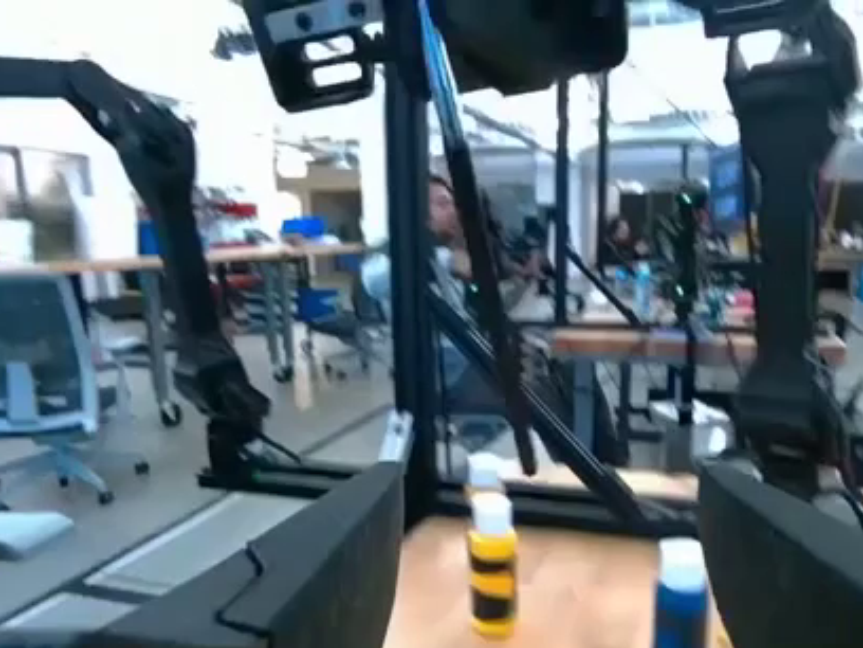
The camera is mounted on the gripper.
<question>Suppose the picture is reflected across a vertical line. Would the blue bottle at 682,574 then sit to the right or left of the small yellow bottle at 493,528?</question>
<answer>Left.</answer>
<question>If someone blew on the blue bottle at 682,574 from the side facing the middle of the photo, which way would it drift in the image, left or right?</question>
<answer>Right.</answer>
